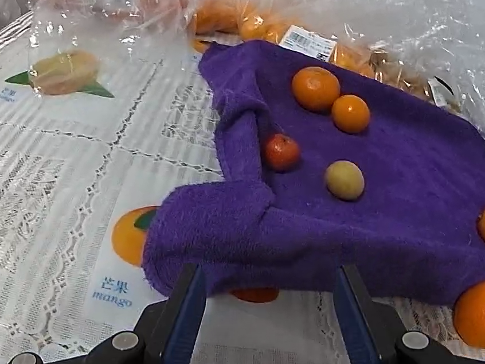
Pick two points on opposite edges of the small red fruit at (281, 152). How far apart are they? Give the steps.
Physical size: about 2.3 cm
Opposite edges: (281, 134), (281, 171)
Apparent size = 171 - 134 = 37 px
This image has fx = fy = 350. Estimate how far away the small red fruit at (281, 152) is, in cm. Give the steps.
Distance = focal length * physical size / apparent size = 350 * 2.3 / 37 = 21.8 cm
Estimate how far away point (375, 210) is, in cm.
22.8
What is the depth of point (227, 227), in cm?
13.8
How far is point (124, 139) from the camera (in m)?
0.202
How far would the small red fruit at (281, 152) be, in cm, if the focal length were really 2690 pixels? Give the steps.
Distance = focal length * physical size / apparent size = 2690 * 2.3 / 37 = 167.2 cm
